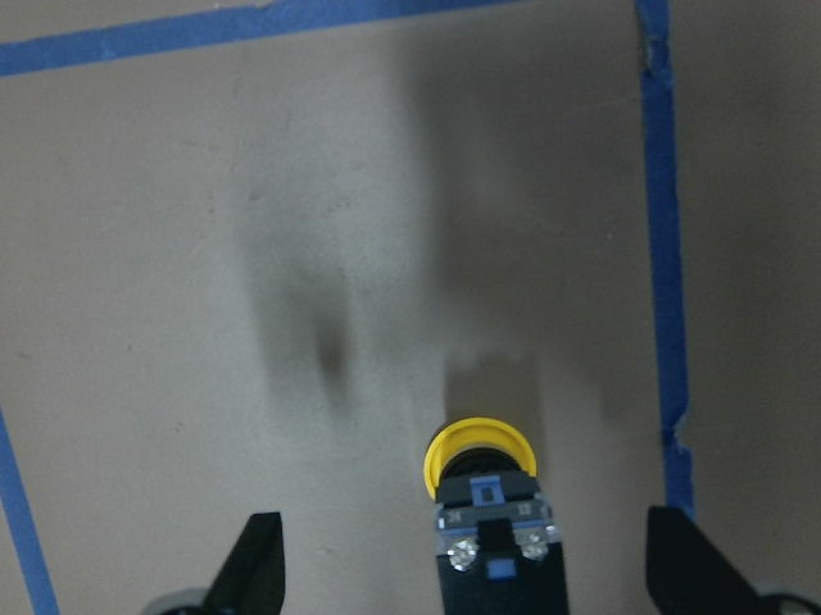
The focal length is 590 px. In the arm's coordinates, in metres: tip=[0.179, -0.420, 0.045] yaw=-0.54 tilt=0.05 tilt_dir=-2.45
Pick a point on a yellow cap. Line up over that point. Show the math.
Yellow cap: pixel (477, 432)
Going straight down, the gripper lands at: (460, 522)
Error right in the picture ≈ 0.008 m
Error up in the picture ≈ 0.007 m
Picture right, in the arm's axes = (cos(yaw), sin(yaw)) = (cos(-0.54), sin(-0.54)) = (0.858, -0.514)
Picture up, in the arm's axes = (-sin(yaw), cos(yaw)) = (0.514, 0.858)
Move = error right × picture right + error up × picture up = 0.008 × (0.858, -0.514) + 0.007 × (0.514, 0.858) = (0.010, 0.002) m
New position = tip + move = (0.179, -0.420) + (0.010, 0.002) = (0.189, -0.418) m
Length of the move = √(0.010² + 0.002²) = 0.010 m
Lined up to begin with (within 0.02 m)? 0.010 < 0.02, so yes
